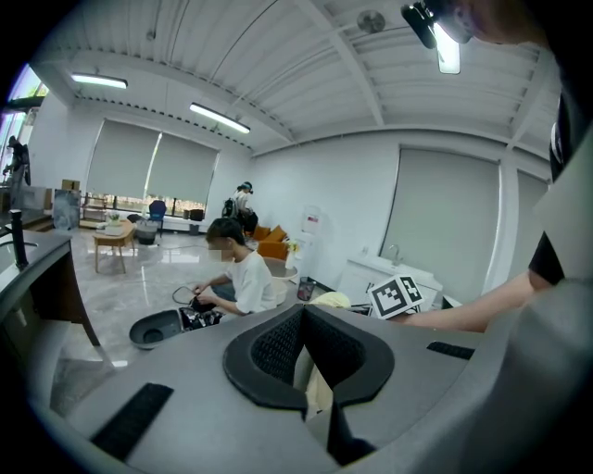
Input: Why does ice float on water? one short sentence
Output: Ice is less dense than liquid water.
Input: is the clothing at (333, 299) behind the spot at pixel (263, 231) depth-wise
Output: no
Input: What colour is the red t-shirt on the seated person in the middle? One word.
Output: White
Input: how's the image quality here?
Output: Well lit but soft, with dark fisheye corners
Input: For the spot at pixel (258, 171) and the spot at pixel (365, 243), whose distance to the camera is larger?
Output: spot at pixel (258, 171)
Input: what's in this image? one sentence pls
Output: A fisheye view over a gripper's dark jaws shows a bright room with a tiled floor, a person in a white t-shirt sitting low beside a dark tray-like object, another person further back, and someone's arm reaching in from the right.
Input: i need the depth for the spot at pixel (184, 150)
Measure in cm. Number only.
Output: 270
